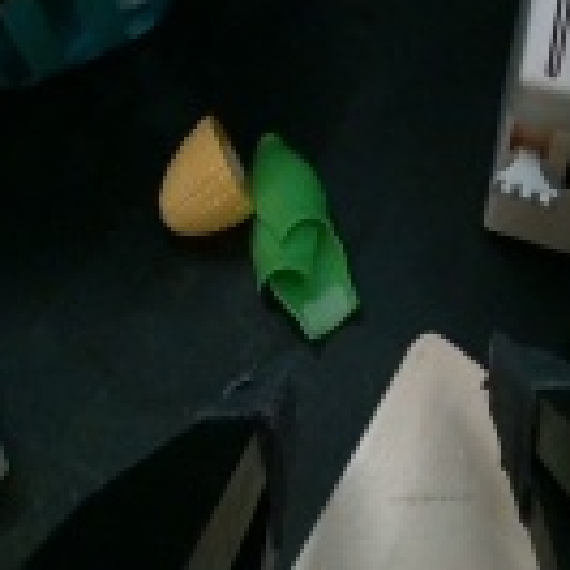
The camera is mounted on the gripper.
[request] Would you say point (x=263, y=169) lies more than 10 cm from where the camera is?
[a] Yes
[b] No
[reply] a
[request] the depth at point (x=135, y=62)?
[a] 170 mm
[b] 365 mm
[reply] b
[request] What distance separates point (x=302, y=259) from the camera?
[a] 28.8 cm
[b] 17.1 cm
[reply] a
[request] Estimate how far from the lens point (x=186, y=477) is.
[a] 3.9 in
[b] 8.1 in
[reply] a
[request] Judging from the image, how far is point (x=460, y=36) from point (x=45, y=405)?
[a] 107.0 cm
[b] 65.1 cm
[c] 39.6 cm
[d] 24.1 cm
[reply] d
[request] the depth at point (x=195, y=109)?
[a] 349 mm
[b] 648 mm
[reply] a
